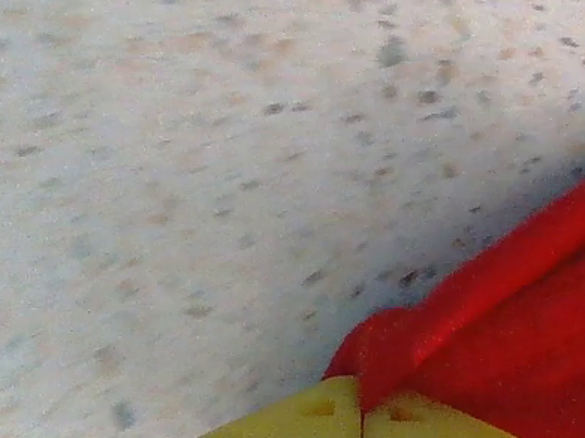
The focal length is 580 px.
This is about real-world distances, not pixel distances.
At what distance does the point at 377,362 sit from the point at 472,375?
0.059 ft

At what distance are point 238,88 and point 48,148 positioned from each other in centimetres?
3.8

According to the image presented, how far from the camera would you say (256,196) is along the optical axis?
10.5cm

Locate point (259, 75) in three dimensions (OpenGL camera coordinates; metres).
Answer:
(-0.005, 0.025, -0.101)

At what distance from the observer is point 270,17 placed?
0.099 metres

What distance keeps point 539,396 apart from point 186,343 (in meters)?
0.065

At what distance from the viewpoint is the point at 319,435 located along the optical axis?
0.073 metres

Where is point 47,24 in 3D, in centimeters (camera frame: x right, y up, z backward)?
(-4.3, 3.5, -10.7)

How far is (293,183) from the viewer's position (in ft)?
0.338

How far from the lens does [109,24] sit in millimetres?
105

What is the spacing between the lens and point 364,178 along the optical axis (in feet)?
0.330

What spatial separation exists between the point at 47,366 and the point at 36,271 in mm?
19

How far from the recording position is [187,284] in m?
0.110

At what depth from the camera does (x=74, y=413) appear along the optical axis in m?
0.120

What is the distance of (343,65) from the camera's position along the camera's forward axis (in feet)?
0.321

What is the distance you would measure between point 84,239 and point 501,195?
7.6 cm

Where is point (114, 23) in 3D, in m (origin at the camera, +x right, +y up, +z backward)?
(-0.031, 0.034, -0.104)
